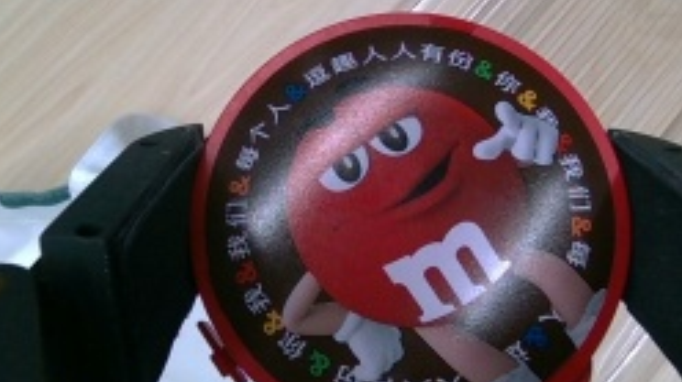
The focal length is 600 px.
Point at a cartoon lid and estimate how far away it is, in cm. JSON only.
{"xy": [413, 215], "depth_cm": 8.3}
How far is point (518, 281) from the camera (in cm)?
8.1
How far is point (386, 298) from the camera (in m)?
0.081
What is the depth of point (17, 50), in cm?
37.0
